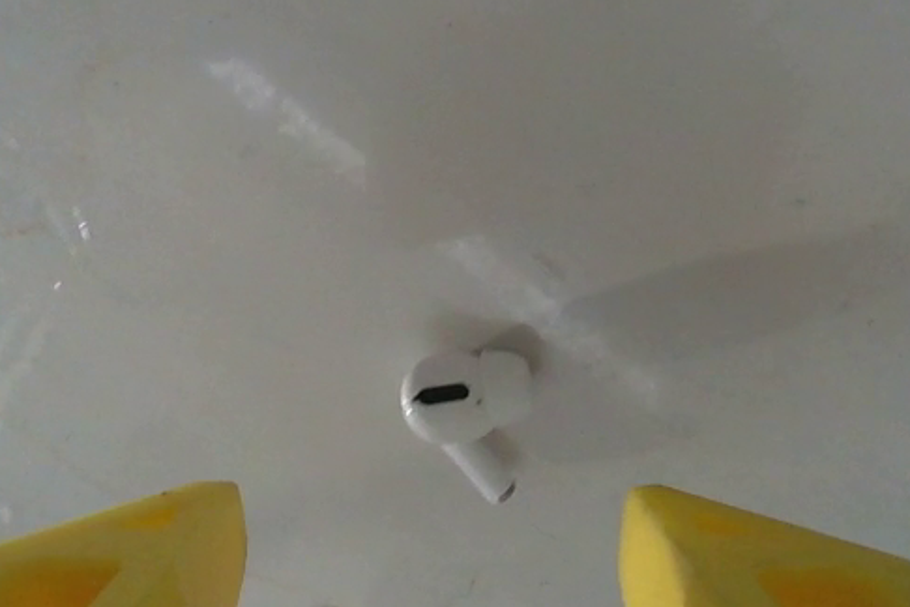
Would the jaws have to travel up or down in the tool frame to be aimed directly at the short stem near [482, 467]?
down
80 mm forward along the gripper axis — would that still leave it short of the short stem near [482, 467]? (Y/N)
N
